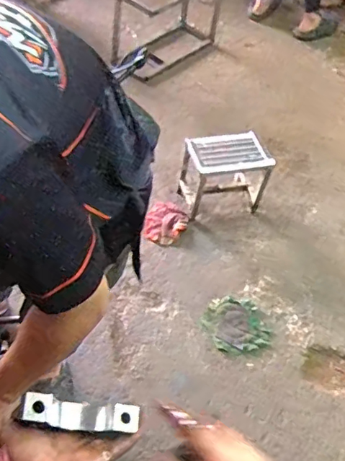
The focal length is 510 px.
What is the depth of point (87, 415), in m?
0.49
